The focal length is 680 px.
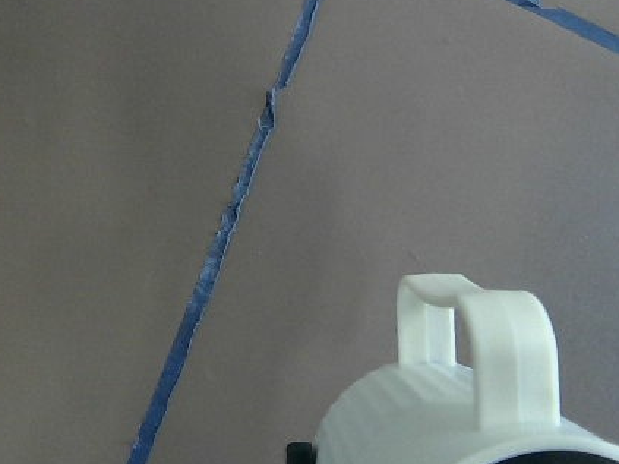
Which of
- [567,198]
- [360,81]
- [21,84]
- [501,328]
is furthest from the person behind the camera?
[567,198]

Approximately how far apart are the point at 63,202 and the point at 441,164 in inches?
8.26

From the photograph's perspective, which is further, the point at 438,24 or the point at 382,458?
the point at 438,24

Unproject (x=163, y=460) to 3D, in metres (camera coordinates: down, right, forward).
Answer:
(0.124, -0.080, 0.374)

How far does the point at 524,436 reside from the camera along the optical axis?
16.0 cm

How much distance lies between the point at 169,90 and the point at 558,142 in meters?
0.230

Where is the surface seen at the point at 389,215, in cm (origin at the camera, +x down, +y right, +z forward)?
(-0.9, 4.6, 39.0)

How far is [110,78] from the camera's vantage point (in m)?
0.356

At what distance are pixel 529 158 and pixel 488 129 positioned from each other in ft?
0.103

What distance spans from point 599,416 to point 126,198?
12.36 inches

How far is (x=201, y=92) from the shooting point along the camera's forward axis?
365 mm

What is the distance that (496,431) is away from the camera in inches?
6.42

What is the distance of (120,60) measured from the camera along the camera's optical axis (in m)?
0.356

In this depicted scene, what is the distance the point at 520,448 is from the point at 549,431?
0.011 m

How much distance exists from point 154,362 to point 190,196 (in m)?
0.092

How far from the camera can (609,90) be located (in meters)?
0.413

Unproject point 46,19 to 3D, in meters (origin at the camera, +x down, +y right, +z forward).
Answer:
(-0.109, -0.135, 0.348)

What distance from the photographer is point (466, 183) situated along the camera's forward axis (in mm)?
398

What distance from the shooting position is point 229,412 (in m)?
0.379

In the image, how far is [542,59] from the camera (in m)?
0.403

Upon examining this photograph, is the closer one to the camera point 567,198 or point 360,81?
point 360,81

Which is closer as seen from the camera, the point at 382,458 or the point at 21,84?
the point at 382,458

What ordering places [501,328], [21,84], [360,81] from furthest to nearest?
[360,81], [21,84], [501,328]
